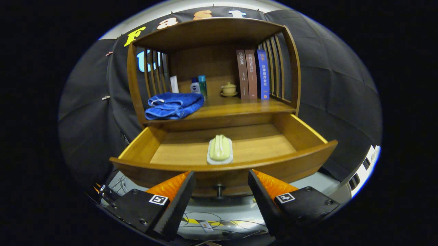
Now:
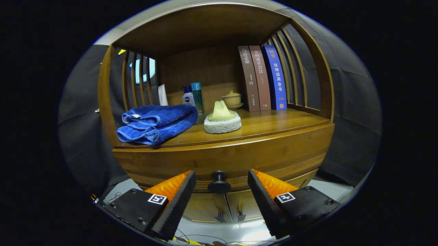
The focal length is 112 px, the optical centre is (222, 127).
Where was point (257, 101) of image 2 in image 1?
[247, 92]
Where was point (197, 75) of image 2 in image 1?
[202, 68]
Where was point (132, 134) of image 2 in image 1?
[161, 113]
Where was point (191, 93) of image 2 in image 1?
[197, 83]
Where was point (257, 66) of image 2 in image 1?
[249, 67]
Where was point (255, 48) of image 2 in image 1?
[249, 52]
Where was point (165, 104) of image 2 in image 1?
[177, 91]
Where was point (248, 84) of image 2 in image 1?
[241, 80]
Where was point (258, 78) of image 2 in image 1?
[249, 75]
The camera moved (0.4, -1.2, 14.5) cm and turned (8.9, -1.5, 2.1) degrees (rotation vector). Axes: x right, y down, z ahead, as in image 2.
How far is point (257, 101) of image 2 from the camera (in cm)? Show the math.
Match in image 1: (247, 92)
Lens distortion: too large to triangulate
Estimated depth: about 33.2 cm
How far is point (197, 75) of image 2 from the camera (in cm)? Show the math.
Match in image 1: (202, 68)
Lens distortion: too large to triangulate
Estimated depth: about 44.7 cm
